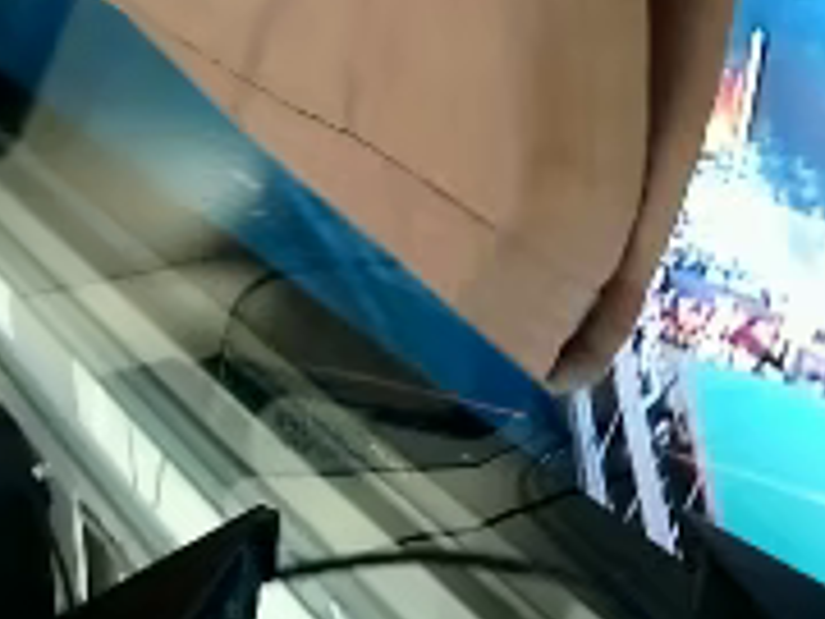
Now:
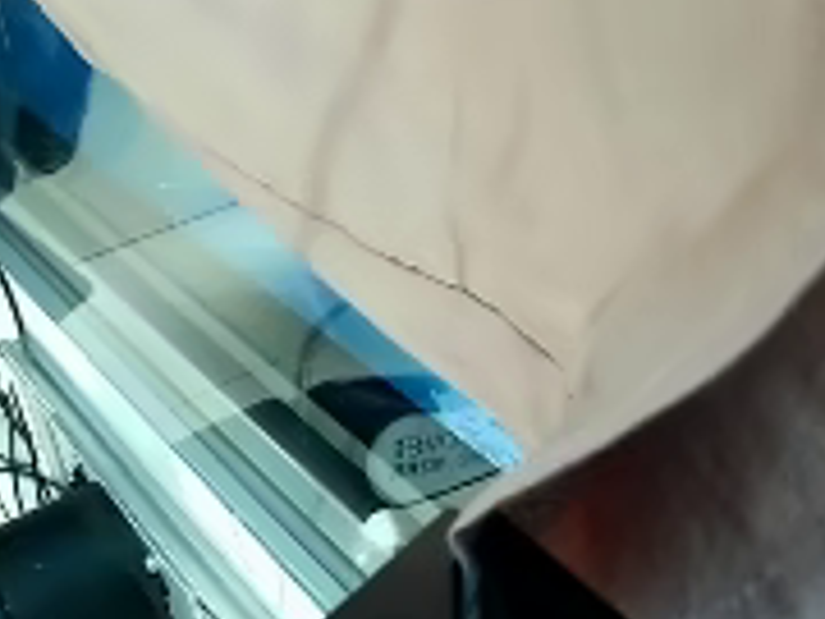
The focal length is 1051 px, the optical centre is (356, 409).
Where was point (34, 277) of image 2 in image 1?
out of view
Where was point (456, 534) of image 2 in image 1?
on the gripper
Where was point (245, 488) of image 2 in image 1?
[138, 386]
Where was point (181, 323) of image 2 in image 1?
[102, 244]
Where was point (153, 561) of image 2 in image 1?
[41, 470]
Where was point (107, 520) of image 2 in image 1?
[3, 432]
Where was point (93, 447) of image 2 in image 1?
out of view
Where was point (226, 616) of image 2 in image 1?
[106, 517]
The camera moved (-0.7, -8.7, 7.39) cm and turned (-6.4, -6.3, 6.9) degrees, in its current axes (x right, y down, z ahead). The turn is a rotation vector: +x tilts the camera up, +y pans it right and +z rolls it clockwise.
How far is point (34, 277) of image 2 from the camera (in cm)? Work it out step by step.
Match in image 1: out of view, so can't triangulate
Estimated depth ≈ 55.5 cm
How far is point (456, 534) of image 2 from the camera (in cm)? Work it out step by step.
Match in image 1: it moves with the camera, so can't triangulate
Estimated depth ≈ 15.2 cm
